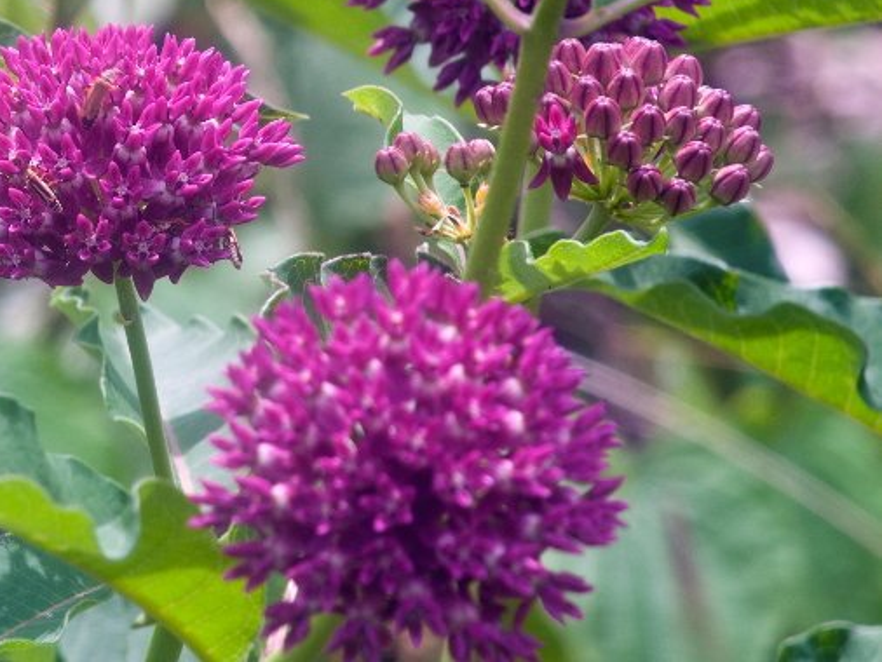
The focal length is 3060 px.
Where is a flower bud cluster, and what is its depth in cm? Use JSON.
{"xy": [637, 133], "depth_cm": 55.5}
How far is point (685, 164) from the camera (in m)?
0.554
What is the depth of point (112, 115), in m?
0.553
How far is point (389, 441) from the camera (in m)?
0.492
